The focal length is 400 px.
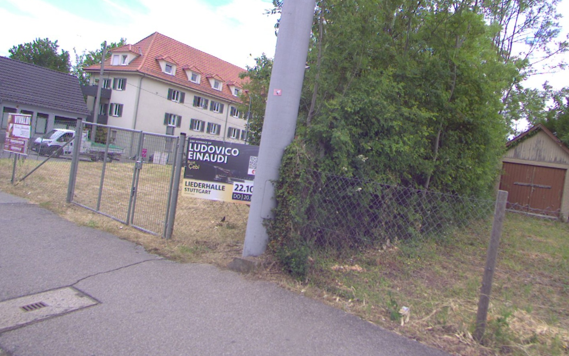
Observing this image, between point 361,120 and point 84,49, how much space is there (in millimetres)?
61353

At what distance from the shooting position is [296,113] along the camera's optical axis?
4.72 meters

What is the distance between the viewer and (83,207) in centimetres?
766

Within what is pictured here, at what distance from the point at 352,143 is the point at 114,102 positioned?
47.4m

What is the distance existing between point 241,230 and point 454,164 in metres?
4.52

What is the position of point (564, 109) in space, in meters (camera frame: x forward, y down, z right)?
(17.12, -3.04, 13.01)

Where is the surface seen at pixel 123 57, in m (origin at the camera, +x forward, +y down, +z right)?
(48.20, -13.53, -18.54)

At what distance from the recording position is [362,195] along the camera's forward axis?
5.51 m

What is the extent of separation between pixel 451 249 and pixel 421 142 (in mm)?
1996

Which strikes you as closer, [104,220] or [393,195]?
[393,195]

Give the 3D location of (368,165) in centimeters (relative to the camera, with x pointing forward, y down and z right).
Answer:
(541, -17, 117)

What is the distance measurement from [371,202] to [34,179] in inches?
376

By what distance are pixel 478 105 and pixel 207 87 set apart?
49.3 m

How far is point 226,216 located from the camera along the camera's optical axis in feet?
27.7

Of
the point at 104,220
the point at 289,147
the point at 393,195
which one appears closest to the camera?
the point at 289,147

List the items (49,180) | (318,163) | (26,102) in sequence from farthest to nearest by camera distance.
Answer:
(26,102), (49,180), (318,163)

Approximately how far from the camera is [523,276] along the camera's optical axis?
5.84 m

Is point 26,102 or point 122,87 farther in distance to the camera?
point 122,87

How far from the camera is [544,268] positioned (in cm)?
623

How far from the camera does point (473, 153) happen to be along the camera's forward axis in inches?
318

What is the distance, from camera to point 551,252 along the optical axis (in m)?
7.74

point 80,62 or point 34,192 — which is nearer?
point 34,192

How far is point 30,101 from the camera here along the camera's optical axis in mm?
37688
